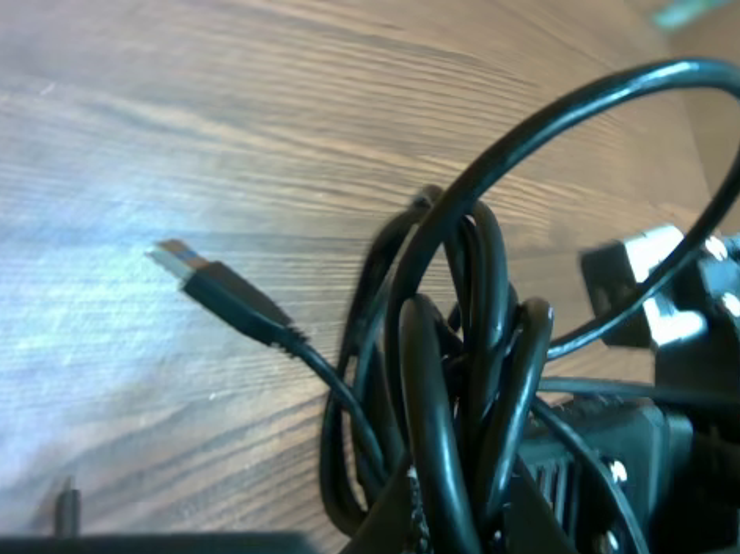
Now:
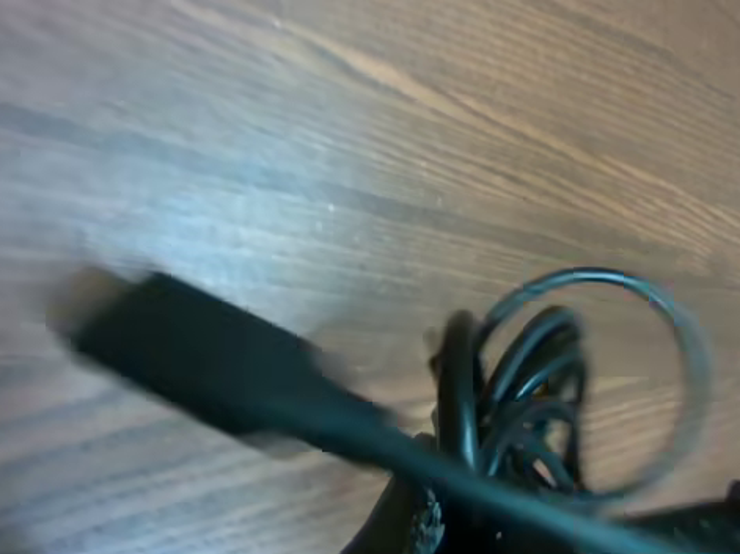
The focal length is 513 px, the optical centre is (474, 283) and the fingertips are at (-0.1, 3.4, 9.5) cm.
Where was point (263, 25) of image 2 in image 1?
[29, 92]
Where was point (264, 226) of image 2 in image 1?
[75, 281]
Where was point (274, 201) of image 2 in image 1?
[80, 256]
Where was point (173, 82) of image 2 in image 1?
out of view
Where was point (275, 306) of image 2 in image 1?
[109, 354]
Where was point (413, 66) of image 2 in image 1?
[207, 107]
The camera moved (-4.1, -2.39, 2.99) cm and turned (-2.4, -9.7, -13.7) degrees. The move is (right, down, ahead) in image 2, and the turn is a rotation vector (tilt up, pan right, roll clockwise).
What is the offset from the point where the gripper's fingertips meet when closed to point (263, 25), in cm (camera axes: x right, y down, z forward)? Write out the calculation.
In image 1: (29, 92)
Lens distortion: small
With the camera's turn undone = (29, 92) rotated by (2.4, 9.7, 13.7) degrees = (208, 8)
Shift in x = 208 - 263 = -55 px
Pixels from centre = 208 - 474 = -266 px
Depth = (focal length × move right - pixels from centre × move ahead) / shift = (513 × (-4.1) - (-266) × 2.99) / (-55) = (-2103.3 - (-795.34)) / (-55) = -1307.96 / (-55) = 23.8 cm
Right of the camera ≈ -9.9 cm
Down from the camera ≈ -12.1 cm
From the fingertips = (right, down, depth) - fingertips = (-9.9, -12.1, 23.8) - (-0.1, 3.4, 9.5) = (-9.8, -15.5, 14.3) cm
Would closing now pinch that exact spot? no
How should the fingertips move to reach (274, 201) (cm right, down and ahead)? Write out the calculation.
In image 1: (80, 256)
Lens distortion: small
With the camera's turn undone = (80, 256) rotated by (2.4, 9.7, 13.7) degrees = (218, 164)
Shift in x = 218 - 274 = -56 px
Pixels from centre = 218 - 474 = -256 px
Depth = (focal length × move right - pixels from centre × move ahead) / shift = (513 × (-4.1) - (-256) × 2.99) / (-56) = (-2103.3 - (-765.44)) / (-56) = -1337.86 / (-56) = 23.9 cm
Right of the camera = (x - centre x) × depth / focal length = (274 - 474) × 23.9 / 513 = -9.3 cm
Down from the camera = (y - centre y) × depth / focal length = (201 - 283) × 23.9 / 513 = -3.8 cm
From the fingertips = (right, down, depth) - fingertips = (-9.3, -3.8, 23.9) - (-0.1, 3.4, 9.5) = (-9.2, -7.2, 14.4) cm
Would closing now pinch that exact spot? no
